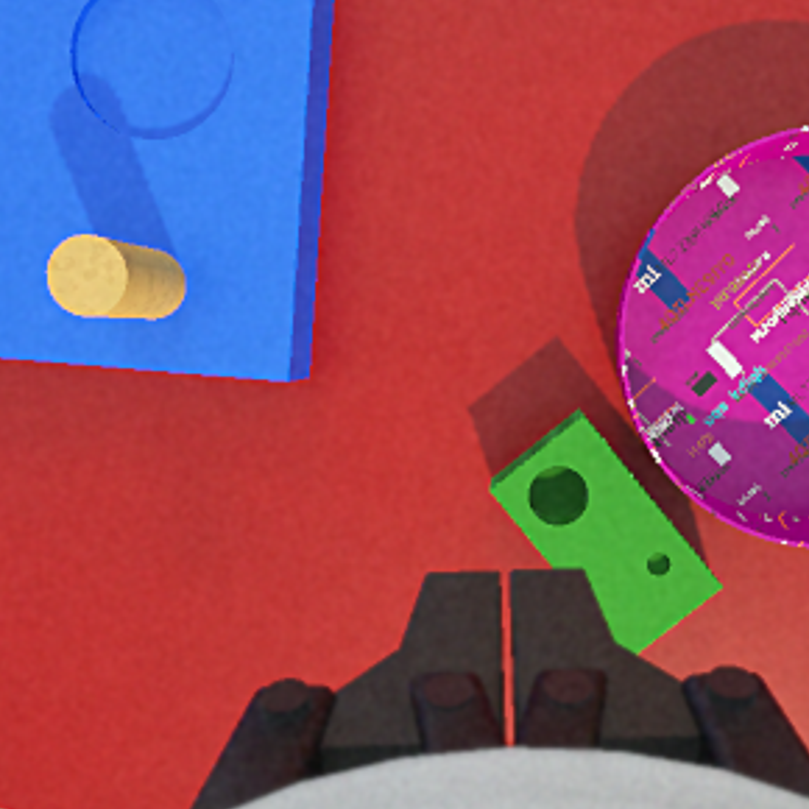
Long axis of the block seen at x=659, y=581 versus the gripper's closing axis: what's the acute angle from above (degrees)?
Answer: 53 deg.
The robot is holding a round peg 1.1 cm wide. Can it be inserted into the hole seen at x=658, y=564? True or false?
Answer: False.
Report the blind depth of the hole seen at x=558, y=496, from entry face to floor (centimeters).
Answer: 1.3 cm.
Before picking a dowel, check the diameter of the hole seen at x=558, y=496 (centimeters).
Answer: 1.9 cm.
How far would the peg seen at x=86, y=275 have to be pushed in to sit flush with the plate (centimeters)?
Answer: 4.3 cm.
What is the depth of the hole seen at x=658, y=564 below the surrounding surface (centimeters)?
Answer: 0.4 cm.
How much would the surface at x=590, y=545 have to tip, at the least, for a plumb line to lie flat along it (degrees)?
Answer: 90 deg.
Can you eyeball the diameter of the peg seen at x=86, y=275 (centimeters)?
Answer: 2.1 cm.
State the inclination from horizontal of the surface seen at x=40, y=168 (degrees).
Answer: 0 deg.
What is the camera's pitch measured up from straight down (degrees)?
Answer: 8 deg.
